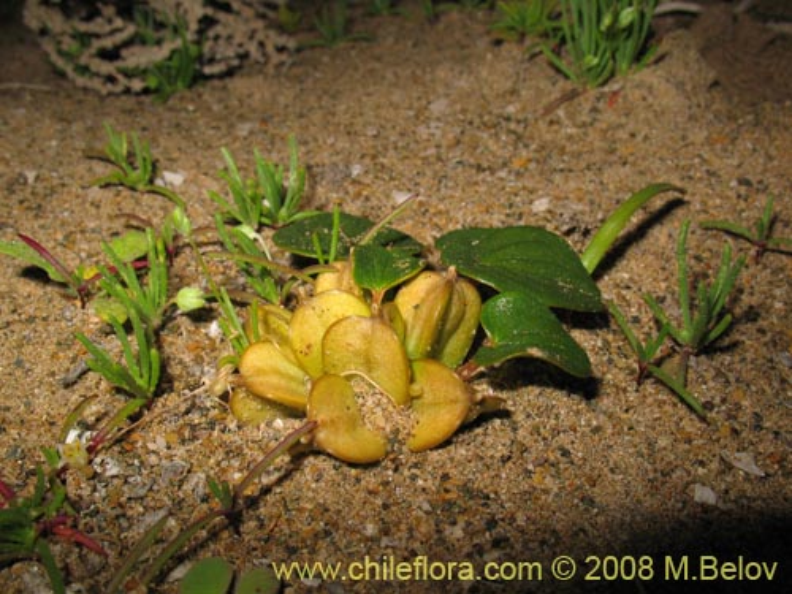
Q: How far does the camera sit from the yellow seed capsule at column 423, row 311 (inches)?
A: Roughly 7.4 inches.
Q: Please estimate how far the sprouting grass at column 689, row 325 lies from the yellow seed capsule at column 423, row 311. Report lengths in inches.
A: Roughly 2.3 inches.
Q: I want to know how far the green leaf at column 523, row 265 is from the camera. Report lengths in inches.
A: Roughly 7.9 inches.
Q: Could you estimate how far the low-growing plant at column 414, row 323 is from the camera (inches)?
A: Roughly 7.5 inches.
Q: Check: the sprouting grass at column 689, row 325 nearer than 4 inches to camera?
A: Nope.
